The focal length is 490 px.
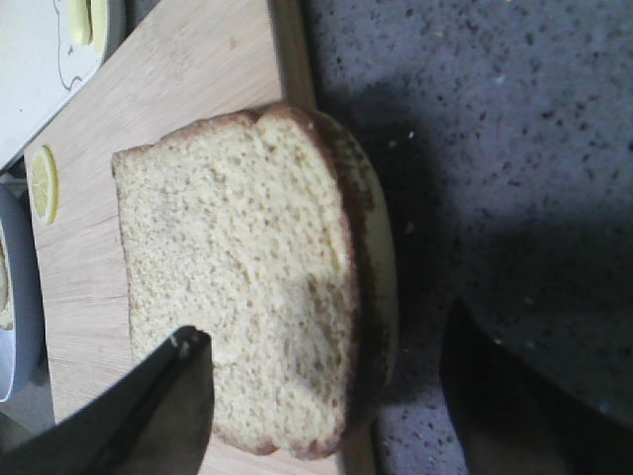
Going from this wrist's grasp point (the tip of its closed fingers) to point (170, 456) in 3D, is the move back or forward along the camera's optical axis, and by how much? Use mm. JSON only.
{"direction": "back", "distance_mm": 27}

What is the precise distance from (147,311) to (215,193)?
0.075m

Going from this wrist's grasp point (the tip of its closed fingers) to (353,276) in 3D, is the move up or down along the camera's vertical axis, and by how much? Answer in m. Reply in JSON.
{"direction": "up", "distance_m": 0.019}

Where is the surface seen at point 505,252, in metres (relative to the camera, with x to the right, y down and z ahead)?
(0.051, 0.007, 0.130)

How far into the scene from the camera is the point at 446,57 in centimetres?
14.0

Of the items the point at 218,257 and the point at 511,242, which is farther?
the point at 218,257

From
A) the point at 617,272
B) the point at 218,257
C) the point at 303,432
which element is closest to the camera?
the point at 617,272

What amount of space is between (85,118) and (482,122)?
25.2 centimetres

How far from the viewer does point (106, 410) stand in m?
0.079

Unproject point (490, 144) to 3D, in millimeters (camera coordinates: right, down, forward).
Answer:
(48, -22, 132)

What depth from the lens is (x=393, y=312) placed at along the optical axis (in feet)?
0.430

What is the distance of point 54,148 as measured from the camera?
1.129 ft

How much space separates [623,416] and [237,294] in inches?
4.30

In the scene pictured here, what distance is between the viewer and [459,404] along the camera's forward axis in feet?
0.337

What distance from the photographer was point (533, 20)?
0.403 ft

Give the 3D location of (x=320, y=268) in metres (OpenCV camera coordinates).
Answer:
(0.002, 0.012, 0.132)

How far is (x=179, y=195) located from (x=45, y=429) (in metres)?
0.397

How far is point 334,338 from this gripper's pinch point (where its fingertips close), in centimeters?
1.3

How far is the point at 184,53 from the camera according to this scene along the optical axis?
0.212 meters

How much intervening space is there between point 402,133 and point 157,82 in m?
0.134

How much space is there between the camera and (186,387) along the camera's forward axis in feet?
0.321

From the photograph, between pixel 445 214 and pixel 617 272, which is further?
pixel 445 214

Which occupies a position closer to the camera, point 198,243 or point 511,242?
point 511,242

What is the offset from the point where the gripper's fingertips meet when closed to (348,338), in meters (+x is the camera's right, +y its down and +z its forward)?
(0.006, -0.003, 0.009)

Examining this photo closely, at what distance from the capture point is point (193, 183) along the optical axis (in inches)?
6.96

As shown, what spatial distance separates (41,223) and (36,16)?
17.5 centimetres

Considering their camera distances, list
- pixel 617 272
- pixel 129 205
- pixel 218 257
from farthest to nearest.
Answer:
pixel 129 205 → pixel 218 257 → pixel 617 272
